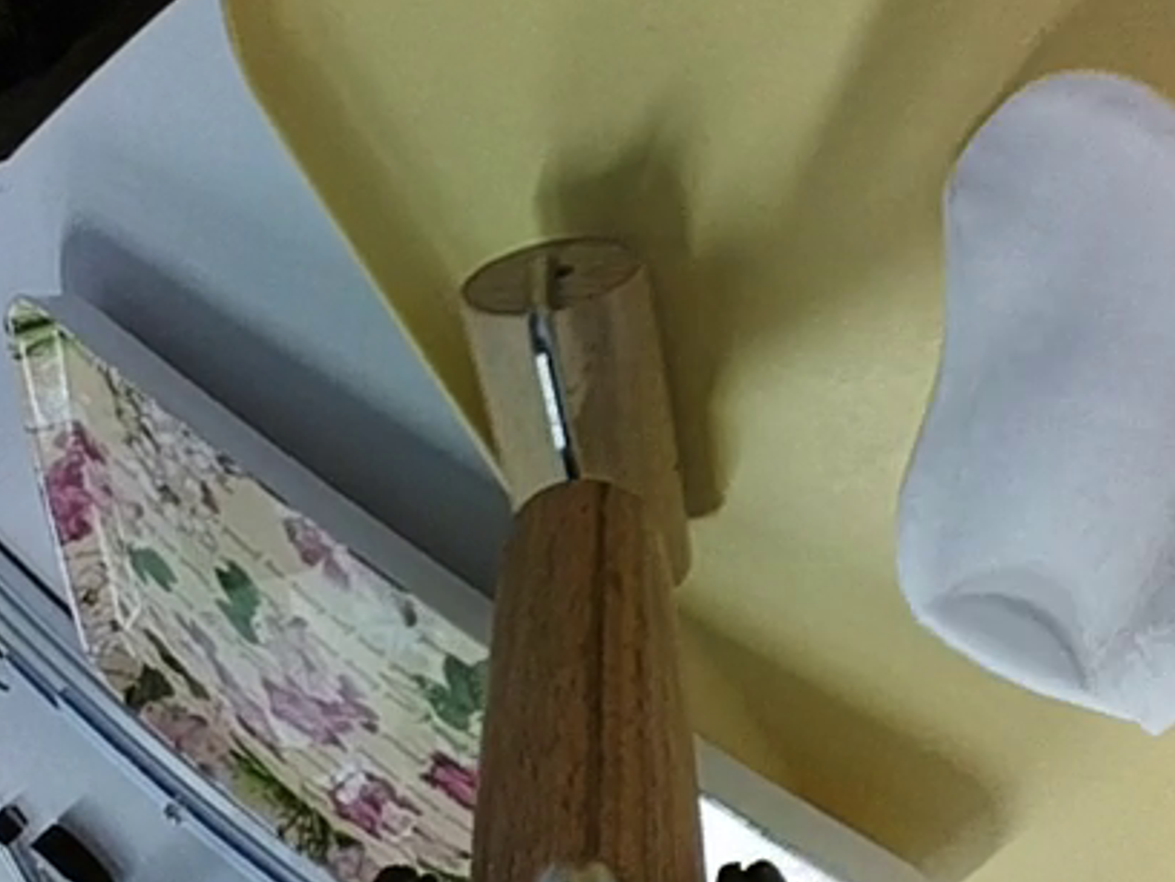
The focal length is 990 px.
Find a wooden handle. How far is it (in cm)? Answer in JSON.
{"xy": [590, 748], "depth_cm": 9.5}
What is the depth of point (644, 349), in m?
0.150
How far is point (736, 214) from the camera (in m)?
0.159
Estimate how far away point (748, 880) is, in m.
0.087
